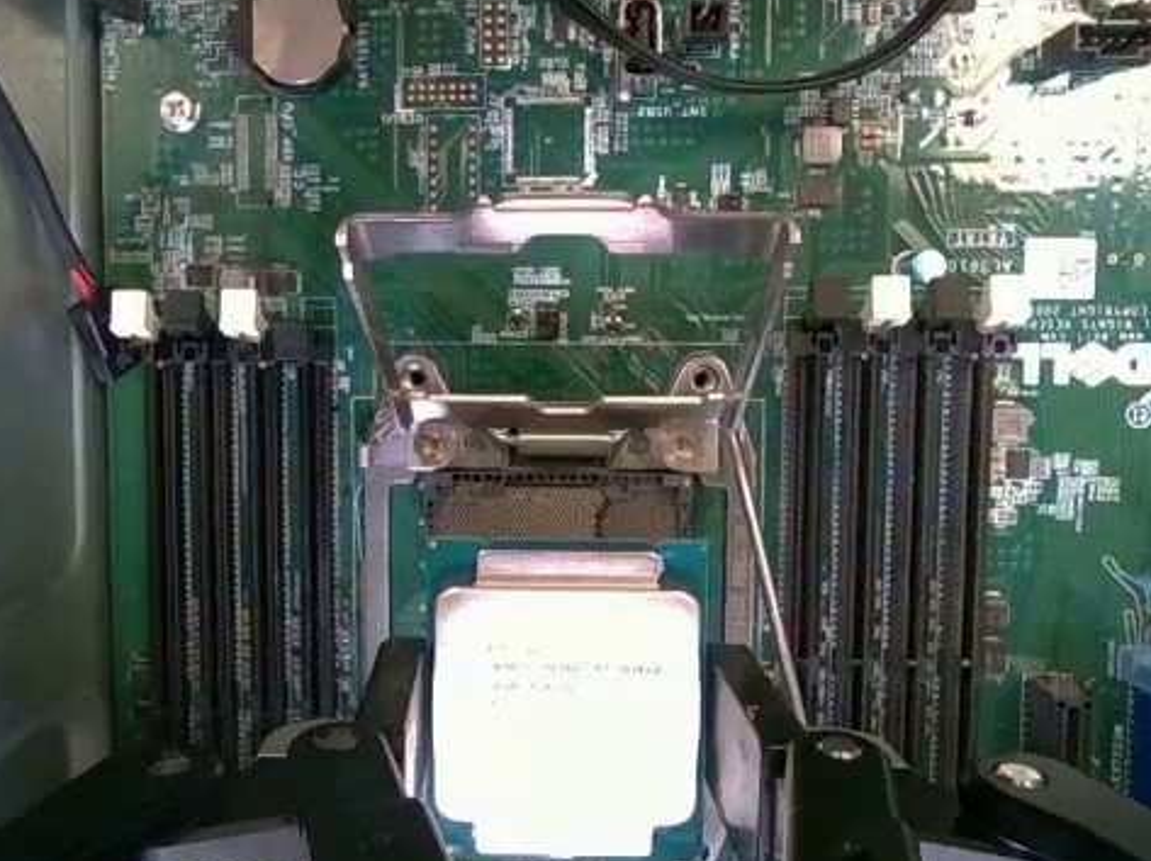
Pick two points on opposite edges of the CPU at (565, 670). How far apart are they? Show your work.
Real size ≈ 4.5 cm
Edges: (565, 550), (565, 859)
Size in pixels = 859 - 550 = 309 px
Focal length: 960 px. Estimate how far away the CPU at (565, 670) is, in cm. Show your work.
Depth = focal length · real size / size in pixels = 960 · 4.5 / 309 = 14.0 cm
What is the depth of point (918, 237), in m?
0.180
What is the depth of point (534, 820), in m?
0.141
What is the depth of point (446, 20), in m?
0.184
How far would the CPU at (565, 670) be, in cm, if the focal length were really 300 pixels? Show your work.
Depth = focal length · real size / size in pixels = 300 · 4.5 / 309 = 4.4 cm
